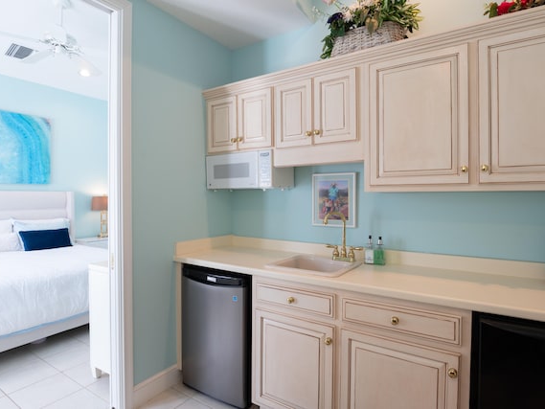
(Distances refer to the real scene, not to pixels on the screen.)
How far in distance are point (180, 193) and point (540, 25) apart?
7.13 feet

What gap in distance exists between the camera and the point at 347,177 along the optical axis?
7.21 ft

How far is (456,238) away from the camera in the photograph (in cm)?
185

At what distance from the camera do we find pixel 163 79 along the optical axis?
218 centimetres

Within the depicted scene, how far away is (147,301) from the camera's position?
2.08m

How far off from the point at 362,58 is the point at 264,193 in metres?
1.23

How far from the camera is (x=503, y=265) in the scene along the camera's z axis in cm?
172

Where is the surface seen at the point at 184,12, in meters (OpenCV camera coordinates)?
(-0.62, -1.34, 2.20)

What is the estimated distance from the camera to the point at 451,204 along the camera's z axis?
1.86 metres

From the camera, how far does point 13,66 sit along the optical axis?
12.2 ft

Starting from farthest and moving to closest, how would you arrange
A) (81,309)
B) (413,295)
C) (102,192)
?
1. (102,192)
2. (81,309)
3. (413,295)

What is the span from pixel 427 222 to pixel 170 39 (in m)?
2.12

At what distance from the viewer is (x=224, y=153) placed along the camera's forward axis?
2426 millimetres

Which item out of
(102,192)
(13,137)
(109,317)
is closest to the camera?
(109,317)

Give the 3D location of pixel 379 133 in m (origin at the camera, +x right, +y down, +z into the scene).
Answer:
(0.59, -0.39, 1.75)

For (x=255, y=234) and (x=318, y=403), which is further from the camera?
(x=255, y=234)

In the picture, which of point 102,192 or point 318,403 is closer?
point 318,403

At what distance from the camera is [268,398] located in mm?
1830

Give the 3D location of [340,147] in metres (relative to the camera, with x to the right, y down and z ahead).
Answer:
(0.41, -0.34, 1.90)

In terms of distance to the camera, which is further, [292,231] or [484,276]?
[292,231]

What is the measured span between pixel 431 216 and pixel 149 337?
197cm

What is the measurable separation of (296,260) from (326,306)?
2.03ft

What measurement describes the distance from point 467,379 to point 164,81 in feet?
7.81
